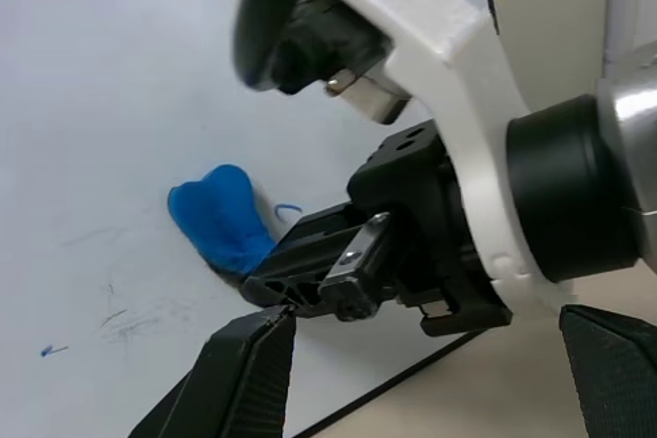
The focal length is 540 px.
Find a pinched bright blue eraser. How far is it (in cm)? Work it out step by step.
Location: (214, 211)
Endpoints: (191, 240), (255, 209)
Apparent size = sqrt((255 - 191)^2 + (240 - 209)^2) = 71 px
Real size ≈ 3.1 cm
Distance = focal length * real size / apparent size = 540 * 3.1 / 71 = 23.6 cm
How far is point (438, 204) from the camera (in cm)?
13.8
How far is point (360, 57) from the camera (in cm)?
12.5
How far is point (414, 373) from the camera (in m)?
0.310
